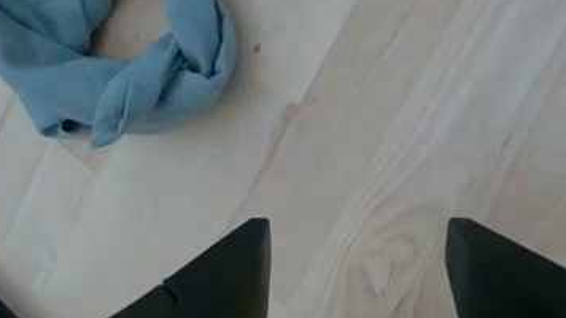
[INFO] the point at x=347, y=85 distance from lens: 25 centimeters
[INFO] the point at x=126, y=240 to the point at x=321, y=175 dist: 13 centimeters
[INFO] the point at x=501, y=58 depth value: 22 centimeters
